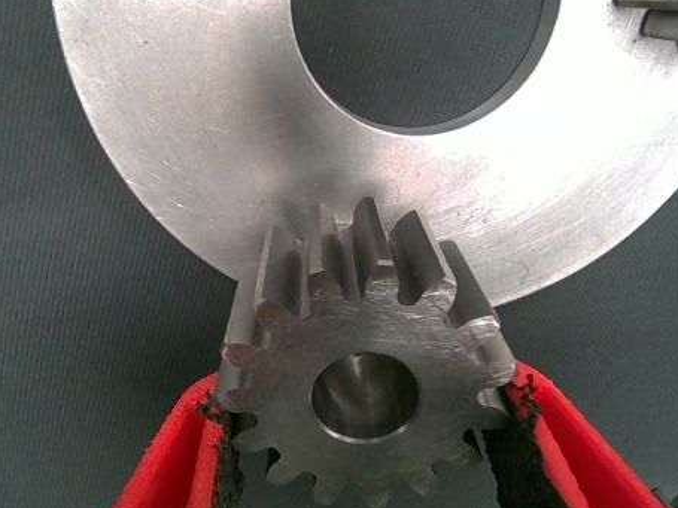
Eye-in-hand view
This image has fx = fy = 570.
Please identify which of the round steel plate at (198, 127) and pixel (389, 435) is nearest the camera.
Pixel (389, 435).
How far do you reckon the round steel plate at (198, 127) is from pixel (268, 169)?
Approximately 1.6 cm.
What's nearer the camera in this picture, pixel (268, 169) or pixel (608, 344)?
Pixel (268, 169).
Please report how much more distance separates the camera from pixel (140, 198) than from pixel (359, 285).
Approximately 3.8 cm.
I'm checking: pixel (395, 64) further than 26 cm from the camera? (yes/no)
No.
Find the distance between pixel (251, 157) and the camera.
Approximately 11.2 cm.
